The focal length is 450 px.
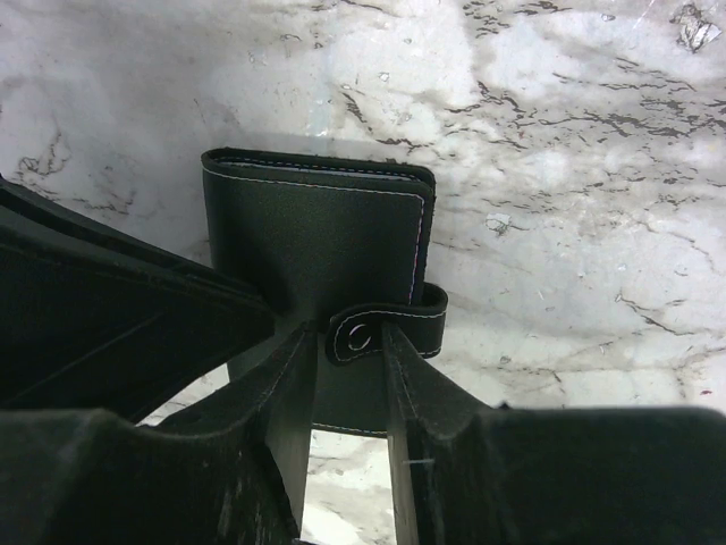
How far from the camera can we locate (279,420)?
84mm

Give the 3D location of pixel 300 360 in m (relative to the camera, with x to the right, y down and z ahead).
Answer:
(-0.016, 0.021, 0.110)

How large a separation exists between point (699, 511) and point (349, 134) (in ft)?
0.425

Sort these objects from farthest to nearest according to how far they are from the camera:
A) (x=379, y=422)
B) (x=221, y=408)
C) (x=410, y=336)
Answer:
(x=379, y=422) > (x=410, y=336) > (x=221, y=408)

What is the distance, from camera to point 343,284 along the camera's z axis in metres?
0.143

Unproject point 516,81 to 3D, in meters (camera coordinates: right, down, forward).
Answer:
(0.042, -0.055, 0.124)

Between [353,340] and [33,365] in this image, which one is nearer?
[33,365]

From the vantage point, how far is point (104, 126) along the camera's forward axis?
0.155 meters

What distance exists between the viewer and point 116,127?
15.4 centimetres

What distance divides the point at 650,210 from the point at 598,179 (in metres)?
0.019

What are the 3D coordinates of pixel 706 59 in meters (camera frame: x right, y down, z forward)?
(0.088, -0.056, 0.114)

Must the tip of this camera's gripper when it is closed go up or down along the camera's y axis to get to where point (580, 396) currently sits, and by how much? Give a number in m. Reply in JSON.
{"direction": "down", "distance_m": 0.028}

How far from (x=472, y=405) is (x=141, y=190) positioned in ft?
0.474

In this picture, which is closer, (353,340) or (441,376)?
(441,376)

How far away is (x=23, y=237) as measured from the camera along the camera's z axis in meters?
0.091

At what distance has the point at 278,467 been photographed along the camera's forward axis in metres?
0.082

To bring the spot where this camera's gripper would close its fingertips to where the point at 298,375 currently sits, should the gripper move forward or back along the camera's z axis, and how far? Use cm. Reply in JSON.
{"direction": "back", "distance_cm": 4.3}

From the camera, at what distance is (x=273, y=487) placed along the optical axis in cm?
8.0

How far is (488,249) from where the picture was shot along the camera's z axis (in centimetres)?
15.0

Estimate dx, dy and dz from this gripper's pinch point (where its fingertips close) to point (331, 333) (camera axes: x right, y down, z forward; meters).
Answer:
(-0.006, 0.000, -0.002)

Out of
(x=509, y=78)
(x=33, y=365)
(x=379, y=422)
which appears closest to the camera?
(x=33, y=365)

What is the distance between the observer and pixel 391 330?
0.133 m

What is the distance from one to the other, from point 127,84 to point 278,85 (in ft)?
0.174

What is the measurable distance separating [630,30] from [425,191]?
0.066 meters

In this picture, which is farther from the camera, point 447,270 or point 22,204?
point 447,270

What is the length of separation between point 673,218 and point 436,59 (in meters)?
0.086

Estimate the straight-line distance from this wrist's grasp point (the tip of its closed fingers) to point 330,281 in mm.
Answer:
19
